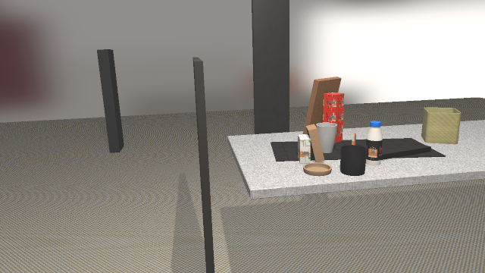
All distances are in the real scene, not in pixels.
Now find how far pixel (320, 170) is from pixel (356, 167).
about 10.2 cm
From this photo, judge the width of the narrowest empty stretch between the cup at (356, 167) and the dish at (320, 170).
about 2.4 cm
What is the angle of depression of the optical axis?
about 14°
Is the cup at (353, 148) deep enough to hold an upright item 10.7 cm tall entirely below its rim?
no
